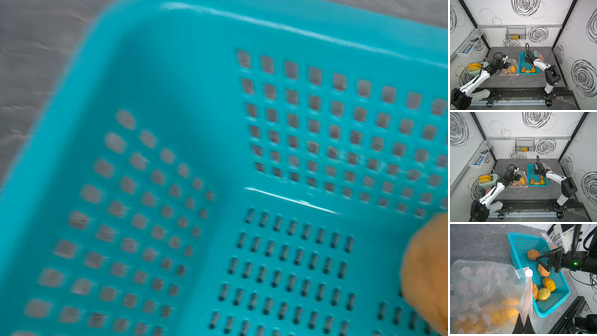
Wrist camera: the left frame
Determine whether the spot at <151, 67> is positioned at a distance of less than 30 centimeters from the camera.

yep

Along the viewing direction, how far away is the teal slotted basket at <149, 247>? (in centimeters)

That's 19.5 centimeters.

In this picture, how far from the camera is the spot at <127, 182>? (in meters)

That's 0.186 meters.

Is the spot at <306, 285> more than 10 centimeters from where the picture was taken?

yep

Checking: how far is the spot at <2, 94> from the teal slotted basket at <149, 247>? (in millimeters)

Estimated: 187 millimeters.

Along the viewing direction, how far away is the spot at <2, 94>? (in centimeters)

The spot at <2, 94> sits about 32.4 centimeters away.

